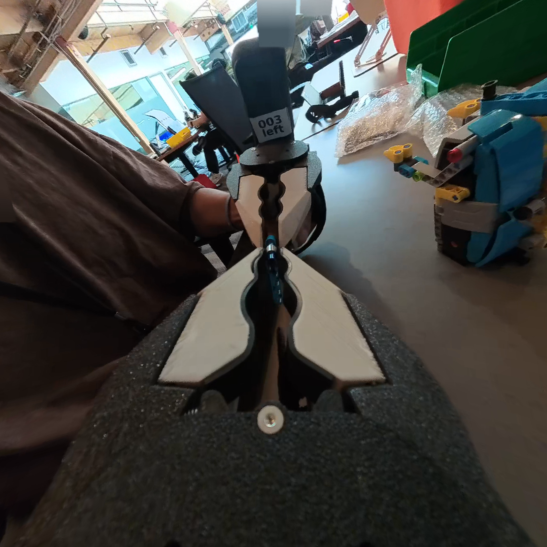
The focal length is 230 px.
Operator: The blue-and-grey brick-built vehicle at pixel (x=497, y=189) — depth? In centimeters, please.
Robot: 14.0
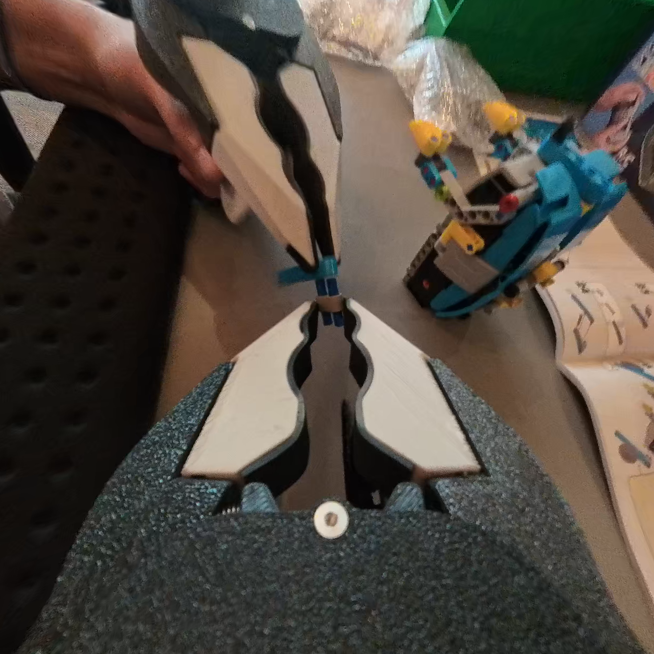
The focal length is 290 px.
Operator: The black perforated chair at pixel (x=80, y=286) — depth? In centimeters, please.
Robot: 17.8
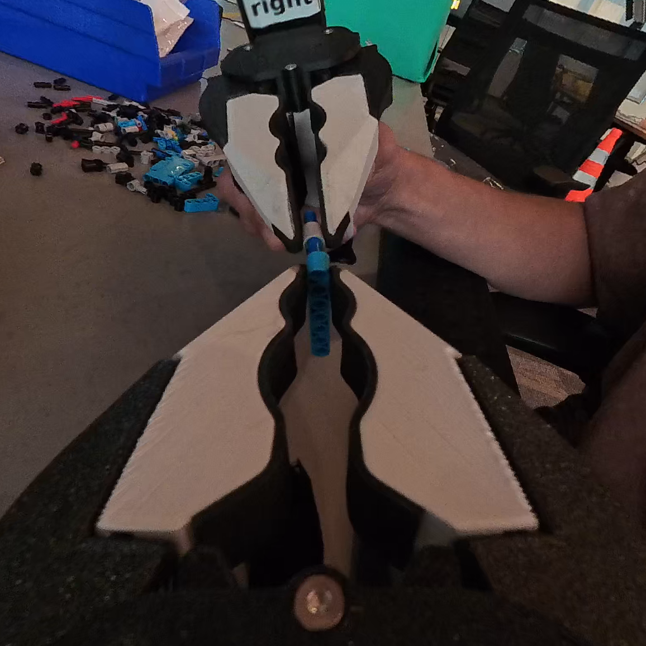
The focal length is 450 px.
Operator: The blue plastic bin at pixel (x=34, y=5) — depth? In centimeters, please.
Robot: 46.4
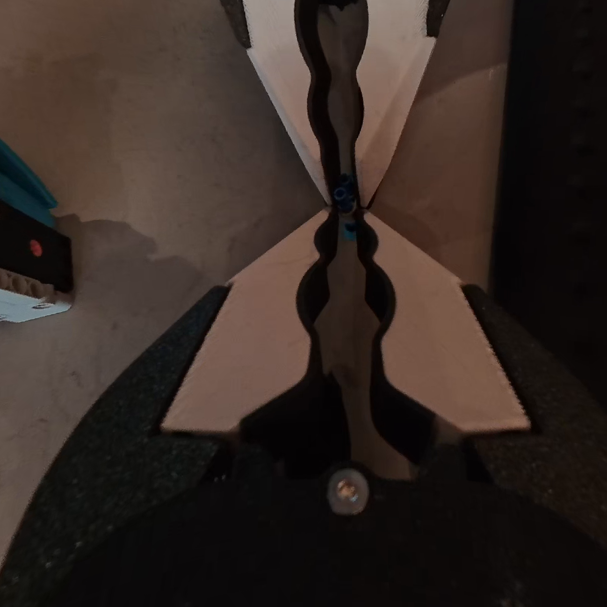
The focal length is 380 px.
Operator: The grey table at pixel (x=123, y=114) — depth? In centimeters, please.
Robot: 18.8
